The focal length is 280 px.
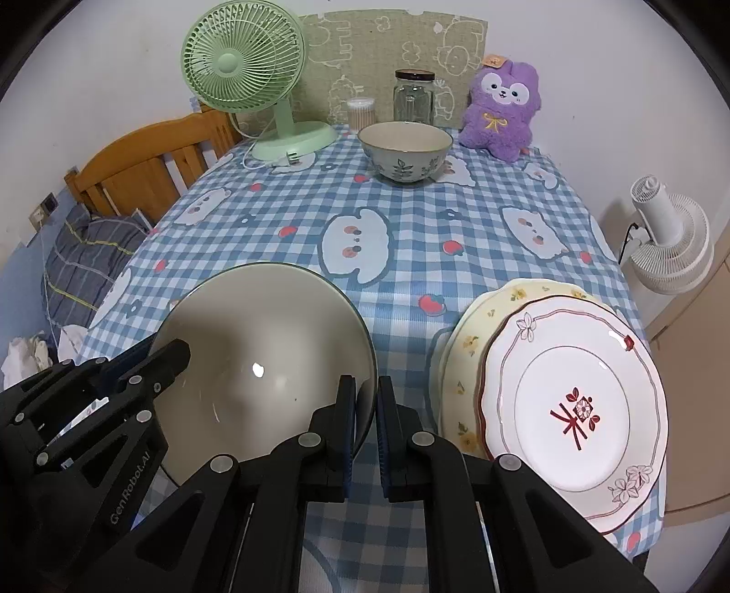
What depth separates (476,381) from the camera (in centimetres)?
15.7

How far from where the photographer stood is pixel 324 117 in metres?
0.515

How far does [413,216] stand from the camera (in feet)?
1.029

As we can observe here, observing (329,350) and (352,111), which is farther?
(352,111)

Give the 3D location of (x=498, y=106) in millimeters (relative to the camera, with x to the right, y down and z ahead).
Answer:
(239, -363, 349)

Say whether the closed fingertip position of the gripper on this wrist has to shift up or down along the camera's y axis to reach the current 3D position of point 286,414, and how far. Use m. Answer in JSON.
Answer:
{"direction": "down", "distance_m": 0.025}

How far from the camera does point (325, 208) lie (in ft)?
1.094

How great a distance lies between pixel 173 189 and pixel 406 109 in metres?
0.751

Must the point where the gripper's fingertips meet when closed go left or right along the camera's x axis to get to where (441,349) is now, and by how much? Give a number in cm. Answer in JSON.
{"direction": "right", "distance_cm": 6.2}

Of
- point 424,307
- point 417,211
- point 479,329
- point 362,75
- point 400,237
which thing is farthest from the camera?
point 362,75

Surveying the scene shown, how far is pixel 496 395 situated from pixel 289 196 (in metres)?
0.347

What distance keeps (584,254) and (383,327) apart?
0.947 ft

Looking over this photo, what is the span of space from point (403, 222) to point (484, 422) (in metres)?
0.238

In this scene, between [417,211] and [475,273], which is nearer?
[475,273]

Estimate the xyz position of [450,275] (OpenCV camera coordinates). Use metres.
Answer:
(0.084, -0.037, 0.259)

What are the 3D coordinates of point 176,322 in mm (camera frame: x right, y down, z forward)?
(-106, 5, 135)

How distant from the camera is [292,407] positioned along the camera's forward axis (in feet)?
0.524

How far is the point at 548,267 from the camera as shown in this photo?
263 millimetres

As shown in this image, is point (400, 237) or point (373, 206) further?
point (373, 206)

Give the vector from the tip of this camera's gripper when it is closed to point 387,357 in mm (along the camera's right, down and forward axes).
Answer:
(18, -2, 88)

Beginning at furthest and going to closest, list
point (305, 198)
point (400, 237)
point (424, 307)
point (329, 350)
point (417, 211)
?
point (305, 198) → point (417, 211) → point (400, 237) → point (424, 307) → point (329, 350)

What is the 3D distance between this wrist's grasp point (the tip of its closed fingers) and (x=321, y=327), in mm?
41

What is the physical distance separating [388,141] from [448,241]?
19.4 centimetres

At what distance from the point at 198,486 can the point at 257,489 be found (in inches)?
0.65

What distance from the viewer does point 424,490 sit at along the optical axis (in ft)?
0.209

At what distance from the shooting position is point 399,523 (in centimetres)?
14.7

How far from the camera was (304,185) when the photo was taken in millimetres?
371
